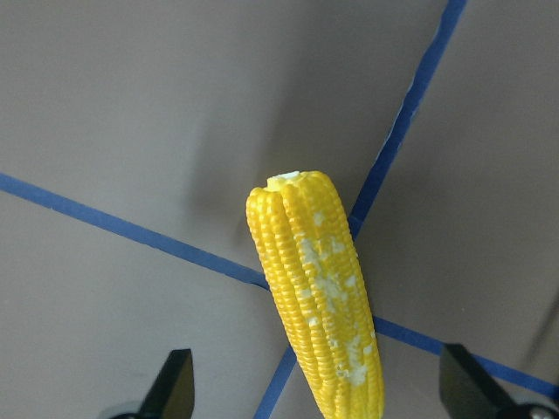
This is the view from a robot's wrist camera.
What's the range from the camera to the spot at pixel x=480, y=132 (cm)? Round it. Just the number. Answer: 24
Does the spot at pixel x=386, y=296 lie beyond 10 centimeters of the camera? (Y/N) Answer: Y
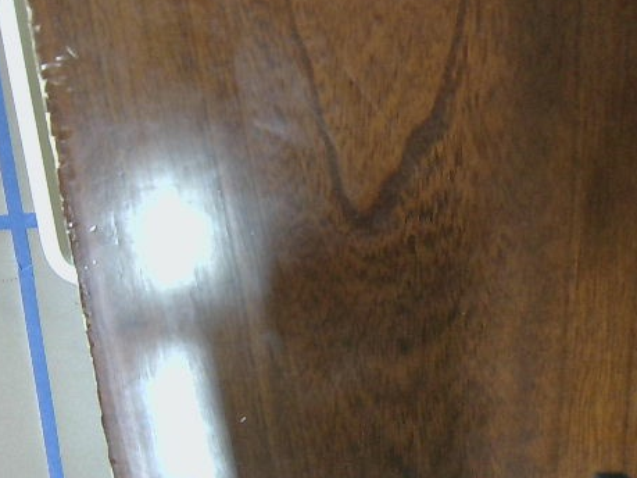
What's the range from the camera to the spot at pixel x=351, y=303 (cm)? Round it. Just the number. Answer: 22
Does the spot at pixel x=20, y=102 lie beyond 50 centimeters of the camera? (Y/N) Answer: N
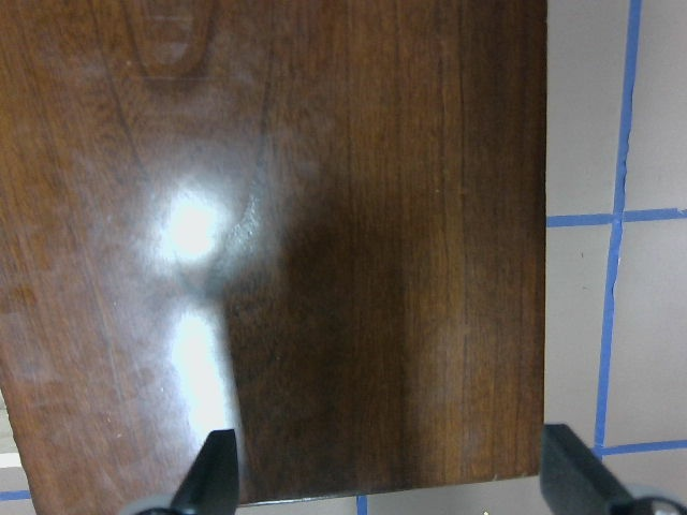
What's the range from the camera to the spot at pixel x=667, y=308 (cm)? Round it. Just the number. Answer: 47
Does the spot at pixel x=404, y=239 lie beyond 10 centimeters of the camera? (Y/N) Answer: Y
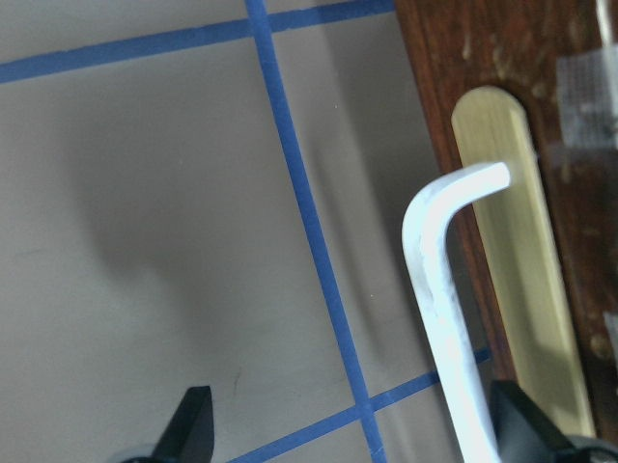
What's the range from the camera to the spot at pixel x=448, y=418 (cm)? Round it. Just the number. Answer: 31
Does the spot at pixel x=191, y=132 lie beyond 20 centimeters of the camera? (Y/N) Answer: Y
